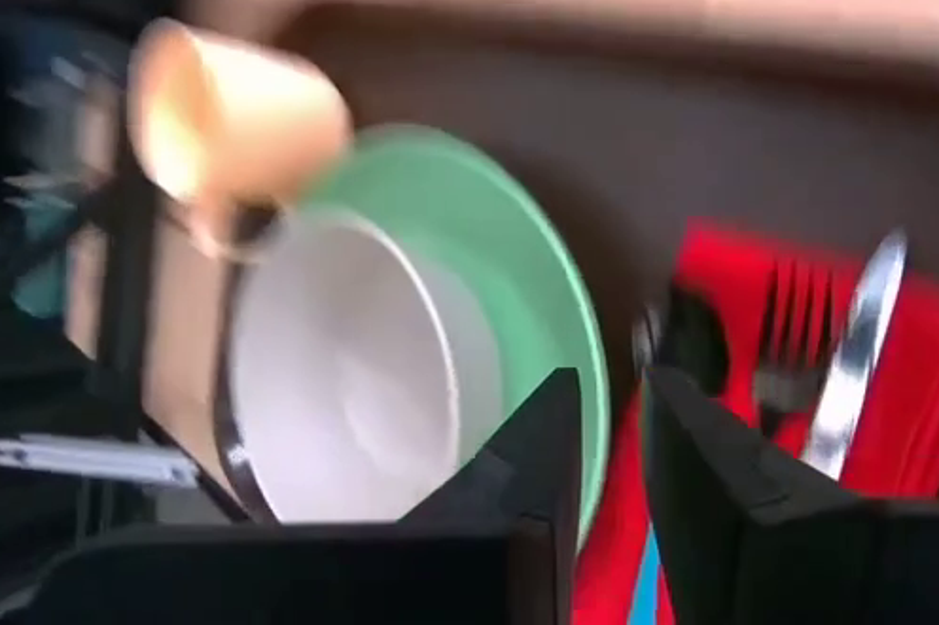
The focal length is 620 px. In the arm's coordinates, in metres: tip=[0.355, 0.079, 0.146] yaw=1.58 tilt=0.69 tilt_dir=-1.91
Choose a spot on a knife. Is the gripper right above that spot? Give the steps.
Knife: pixel (862, 351)
Spot straight below the gripper: (821, 294)
Gap right in the picture ~ 0.016 m
Gap up in the picture ~ -0.017 m
Picture right, in the arm's axes = (cos(yaw), sin(yaw)) = (cos(1.58), sin(1.58)) = (-0.009, 1.000)
Picture up, in the arm's axes = (-sin(yaw), cos(yaw)) = (-1.000, -0.009)
Move = gap right * picture right + gap up * picture up = 0.016 * (-0.009, 1.000) + (-0.017) * (-1.000, -0.009) = (0.017, 0.016) m
New position = tip + move = (0.355, 0.079) + (0.017, 0.016) = (0.372, 0.095) m
Length of the move = sqrt(0.017**2 + 0.016**2) = 0.023 m
Lined up (within 0.02 m)? 0.023 >= 0.02, so no
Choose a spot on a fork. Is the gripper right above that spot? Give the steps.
Fork: pixel (792, 322)
Spot straight below the gripper: (821, 294)
Gap right in the picture ~ -0.009 m
Gap up in the picture ~ -0.012 m
Picture right, in the arm's axes = (cos(yaw), sin(yaw)) = (cos(1.58), sin(1.58)) = (-0.009, 1.000)
Picture up, in the arm's axes = (-sin(yaw), cos(yaw)) = (-1.000, -0.009)
Move = gap right * picture right + gap up * picture up = -0.009 * (-0.009, 1.000) + (-0.012) * (-1.000, -0.009) = (0.012, -0.009) m
New position = tip + move = (0.355, 0.079) + (0.012, -0.009) = (0.367, 0.070) m
Length of the move = sqrt(0.012**2 + (-0.009)**2) = 0.015 m
Lined up (within 0.02 m)? 0.015 < 0.02, so yes
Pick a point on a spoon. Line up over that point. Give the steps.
Spoon: pixel (688, 345)
Spot straight below the gripper: (821, 294)
Gap right in the picture ~ -0.044 m
Gap up in the picture ~ -0.023 m
Picture right, in the arm's axes = (cos(yaw), sin(yaw)) = (cos(1.58), sin(1.58)) = (-0.009, 1.000)
Picture up, in the arm's axes = (-sin(yaw), cos(yaw)) = (-1.000, -0.009)
Move = gap right * picture right + gap up * picture up = -0.044 * (-0.009, 1.000) + (-0.023) * (-1.000, -0.009) = (0.023, -0.044) m
New position = tip + move = (0.355, 0.079) + (0.023, -0.044) = (0.378, 0.035) m
Length of the move = sqrt(0.023**2 + (-0.044)**2) = 0.050 m
Lined up before the move (within 0.02 m)? 0.050 >= 0.02, so no
